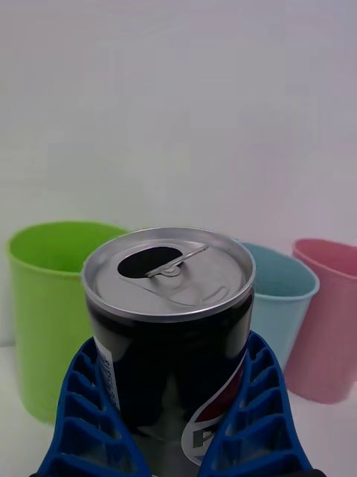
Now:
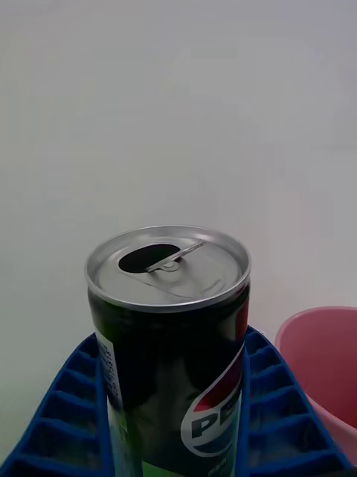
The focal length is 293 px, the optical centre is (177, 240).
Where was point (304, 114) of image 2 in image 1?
[346, 121]
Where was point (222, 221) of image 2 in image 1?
[277, 175]
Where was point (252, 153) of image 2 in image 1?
[306, 138]
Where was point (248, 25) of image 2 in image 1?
[322, 60]
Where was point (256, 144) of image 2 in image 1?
[310, 132]
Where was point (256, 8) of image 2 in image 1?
[329, 51]
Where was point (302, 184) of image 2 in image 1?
[334, 168]
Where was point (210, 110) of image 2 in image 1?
[287, 106]
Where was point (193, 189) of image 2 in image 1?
[265, 150]
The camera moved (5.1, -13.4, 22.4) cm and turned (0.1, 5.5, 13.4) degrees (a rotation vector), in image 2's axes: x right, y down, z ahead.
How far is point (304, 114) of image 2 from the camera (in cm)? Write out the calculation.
Match in image 1: (346, 121)
Lens distortion: small
With the camera's turn undone = (346, 121) rotated by (-0.1, -5.5, -13.4) degrees = (281, 96)
Shift in x = 281 - 304 = -23 px
Pixels from centre = 281 - 177 = 104 px
Depth = (focal length * move right - pixels from centre * move ahead) / shift = (293 * 5.1 - 104 * 22.4) / (-23) = (1494.3 - 2329.6) / (-23) = -835.3 / (-23) = 36.3 cm
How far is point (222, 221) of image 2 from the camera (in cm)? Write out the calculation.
Match in image 1: (277, 175)
Lens distortion: small
With the camera's turn undone = (277, 175) rotated by (-0.1, -5.5, -13.4) degrees = (230, 159)
Shift in y = 159 - 221 = -62 px
Pixels from centre = 159 - 240 = -81 px
Depth = (focal length * move down - pixels from centre * move ahead) / shift = (293 * (-13.4) - (-81) * 22.4) / (-62) = (-3926.2 - (-1814.4)) / (-62) = -2111.8 / (-62) = 34.1 cm
